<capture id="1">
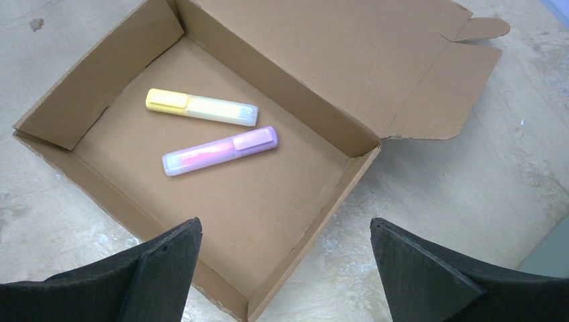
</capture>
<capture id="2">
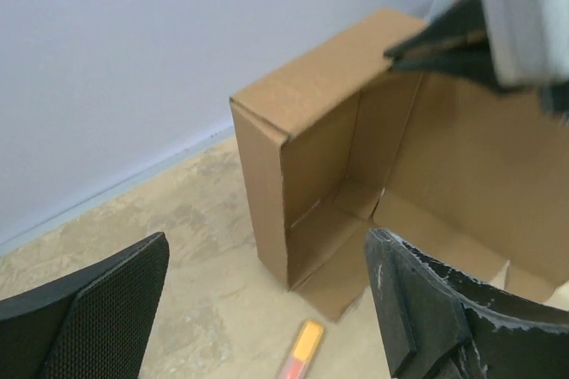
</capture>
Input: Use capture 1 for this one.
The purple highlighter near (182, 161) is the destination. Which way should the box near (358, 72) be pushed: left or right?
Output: left
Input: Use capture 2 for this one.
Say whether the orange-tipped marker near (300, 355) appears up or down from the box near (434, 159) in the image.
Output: down
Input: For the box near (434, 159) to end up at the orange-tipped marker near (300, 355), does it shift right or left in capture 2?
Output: left
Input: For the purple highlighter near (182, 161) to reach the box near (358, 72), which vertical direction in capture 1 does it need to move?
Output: up
